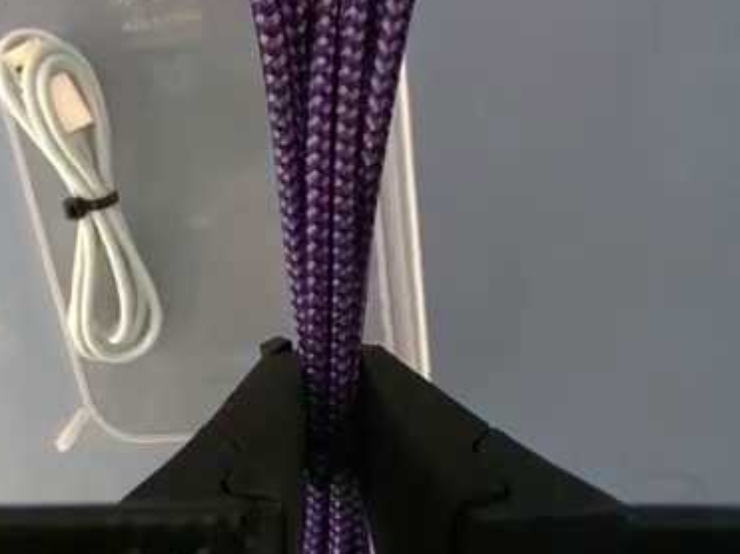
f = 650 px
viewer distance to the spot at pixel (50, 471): 25.0cm.
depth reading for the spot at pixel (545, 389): 24.4cm.
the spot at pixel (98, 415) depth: 24.1cm.
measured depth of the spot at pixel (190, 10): 19.0cm.
